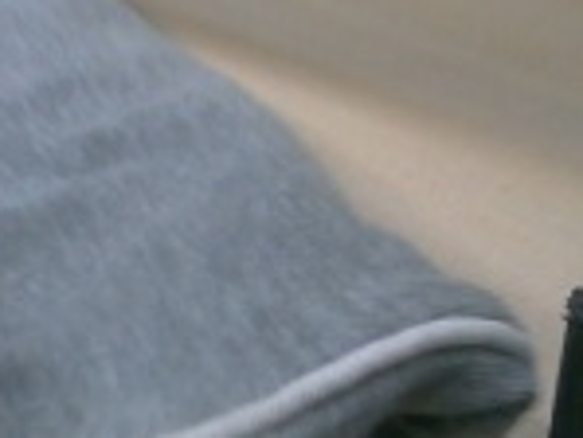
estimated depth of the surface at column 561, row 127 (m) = 0.142
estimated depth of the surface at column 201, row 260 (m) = 0.103
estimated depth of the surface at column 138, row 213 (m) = 0.111
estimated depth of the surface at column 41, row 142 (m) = 0.122
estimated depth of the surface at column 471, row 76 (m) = 0.151
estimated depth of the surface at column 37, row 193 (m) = 0.114
